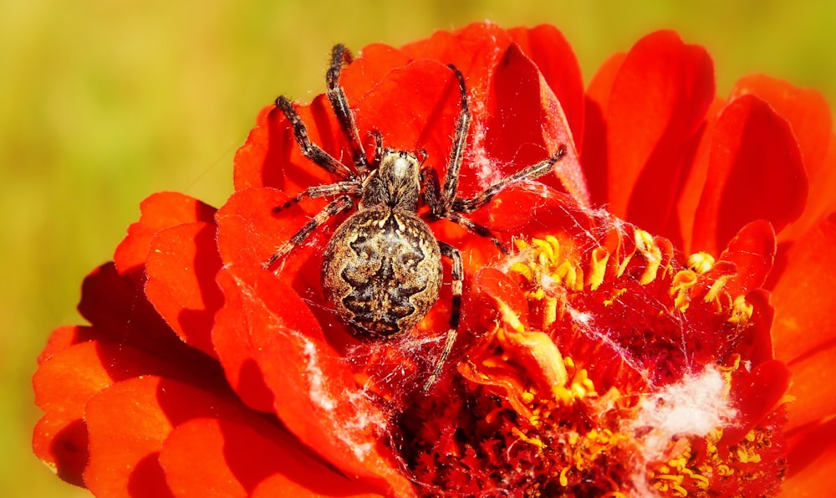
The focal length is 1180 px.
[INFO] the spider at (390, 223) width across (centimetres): 2.8
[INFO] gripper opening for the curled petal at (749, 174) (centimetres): 0.9
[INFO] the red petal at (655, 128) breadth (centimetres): 0.9
